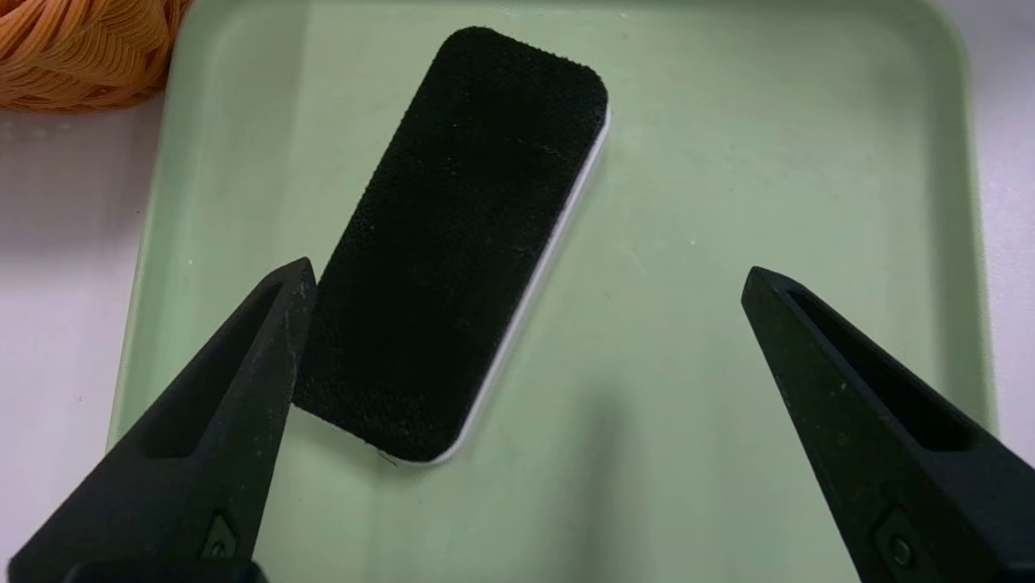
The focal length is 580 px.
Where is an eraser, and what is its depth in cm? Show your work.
Location: (453, 243)
Opposite edges: (355, 437), (540, 49)
Size in the image = √((540 − 355)² + (437 − 49)²) = 430 px
Actual size ≈ 12.7 cm
Distance = focal length × actual size ÷ size in the image = 580 × 12.7 ÷ 430 = 17.1 cm
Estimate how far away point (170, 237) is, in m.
0.202
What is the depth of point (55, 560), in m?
0.061
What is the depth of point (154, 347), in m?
0.197
